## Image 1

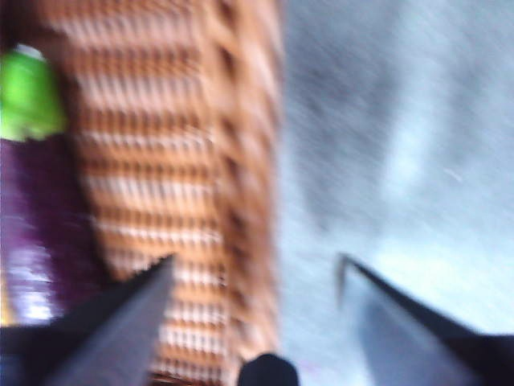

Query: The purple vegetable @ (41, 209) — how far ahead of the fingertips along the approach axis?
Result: ~11 millimetres.
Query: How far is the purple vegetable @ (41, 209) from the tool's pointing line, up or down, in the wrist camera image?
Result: Up: 16 millimetres.
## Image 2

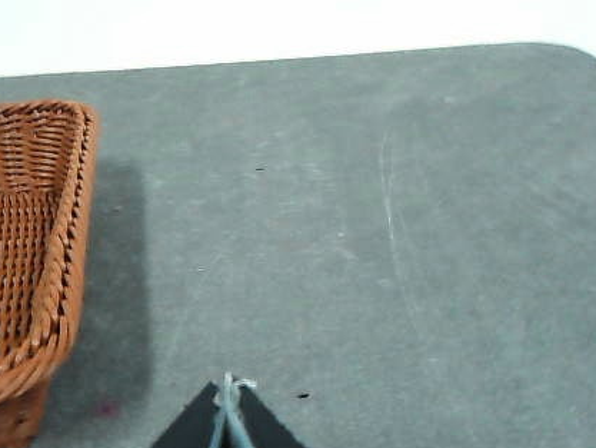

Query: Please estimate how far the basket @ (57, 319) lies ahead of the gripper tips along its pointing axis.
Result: ~105 millimetres.
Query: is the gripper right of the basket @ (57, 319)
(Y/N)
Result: Y.
